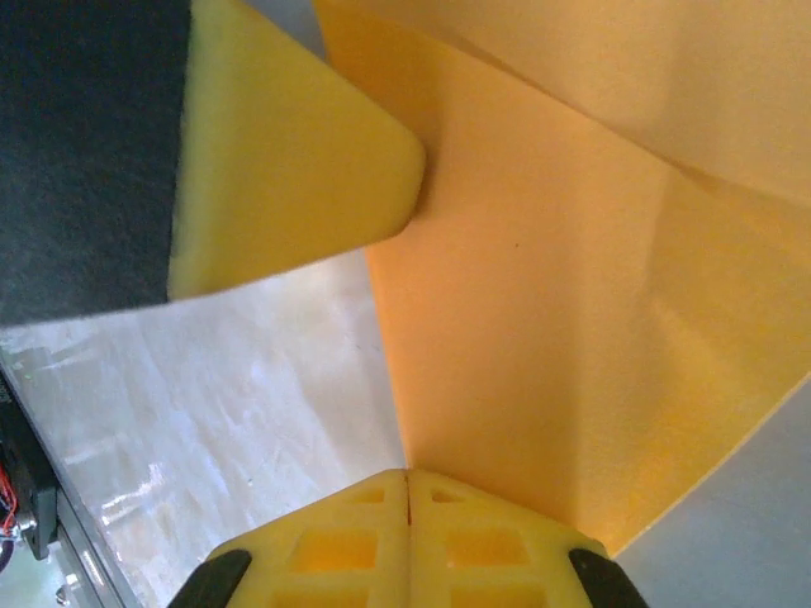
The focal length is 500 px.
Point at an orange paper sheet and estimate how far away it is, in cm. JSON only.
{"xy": [596, 310], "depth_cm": 6.7}
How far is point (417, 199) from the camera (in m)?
0.082
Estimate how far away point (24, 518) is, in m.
0.303
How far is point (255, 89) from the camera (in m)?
0.052
